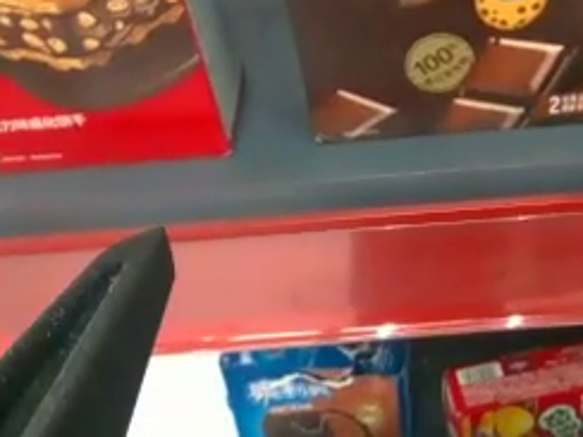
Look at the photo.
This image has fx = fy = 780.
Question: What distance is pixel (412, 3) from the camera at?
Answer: 8.4in.

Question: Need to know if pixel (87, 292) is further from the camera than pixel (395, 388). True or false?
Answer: False.

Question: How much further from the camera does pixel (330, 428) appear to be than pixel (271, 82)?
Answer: 11.8in.

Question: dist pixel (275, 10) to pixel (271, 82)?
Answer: 1.7in.

